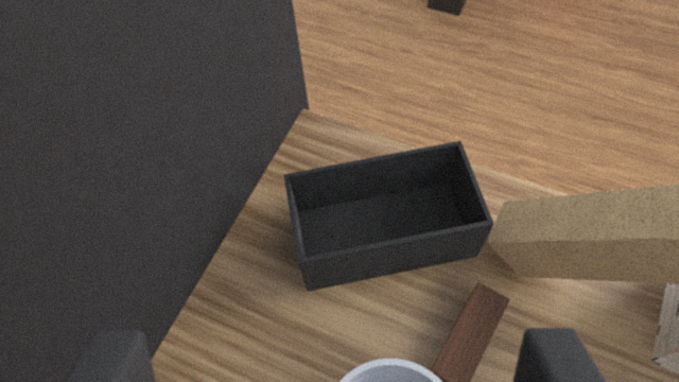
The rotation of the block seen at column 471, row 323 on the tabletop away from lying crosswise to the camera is 57°.
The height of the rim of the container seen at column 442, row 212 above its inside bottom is 0.06 metres.
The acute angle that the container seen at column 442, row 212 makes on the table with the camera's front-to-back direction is 84°.
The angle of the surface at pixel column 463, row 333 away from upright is 90°.
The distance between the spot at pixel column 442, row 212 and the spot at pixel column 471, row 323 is 0.11 metres.
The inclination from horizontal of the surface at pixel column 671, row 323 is 90°.
